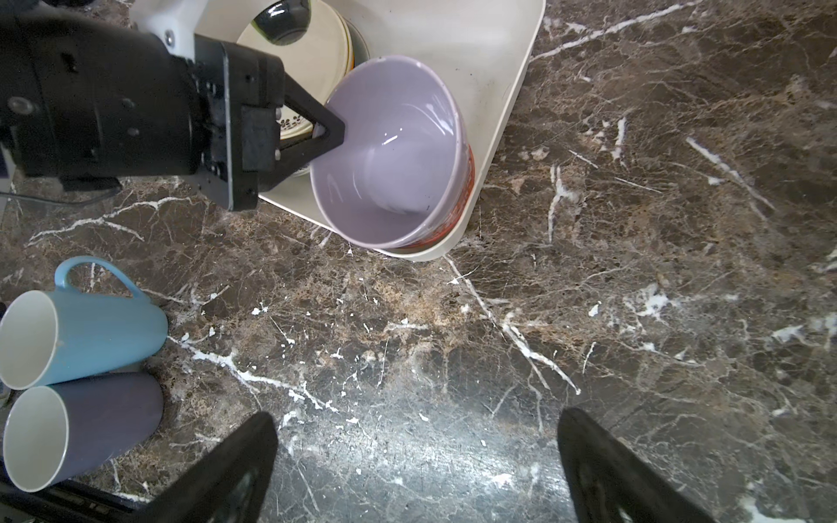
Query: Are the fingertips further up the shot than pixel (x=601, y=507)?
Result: Yes.
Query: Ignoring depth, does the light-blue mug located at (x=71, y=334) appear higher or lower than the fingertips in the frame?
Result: The light-blue mug located at (x=71, y=334) is higher in the frame.
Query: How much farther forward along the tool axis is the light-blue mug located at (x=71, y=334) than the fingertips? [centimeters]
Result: Something like 15.2 centimeters.
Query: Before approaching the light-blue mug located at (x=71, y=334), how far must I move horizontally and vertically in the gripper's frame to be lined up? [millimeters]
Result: The gripper should go 315 millimeters to the left and 91 millimeters down.
